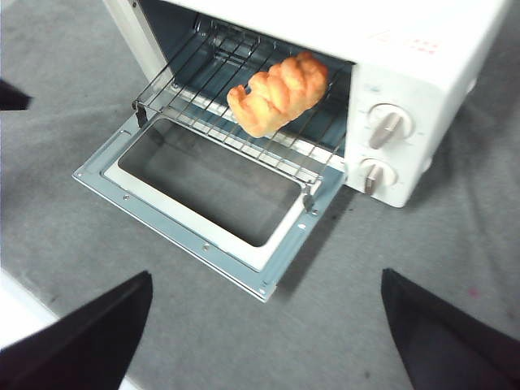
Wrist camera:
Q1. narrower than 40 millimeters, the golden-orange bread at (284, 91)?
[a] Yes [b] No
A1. b

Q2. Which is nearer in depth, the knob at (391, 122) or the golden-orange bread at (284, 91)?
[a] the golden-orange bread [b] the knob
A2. b

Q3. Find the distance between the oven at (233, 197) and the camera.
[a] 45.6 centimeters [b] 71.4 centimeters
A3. a

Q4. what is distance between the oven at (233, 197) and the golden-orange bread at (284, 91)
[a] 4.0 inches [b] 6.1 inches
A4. b

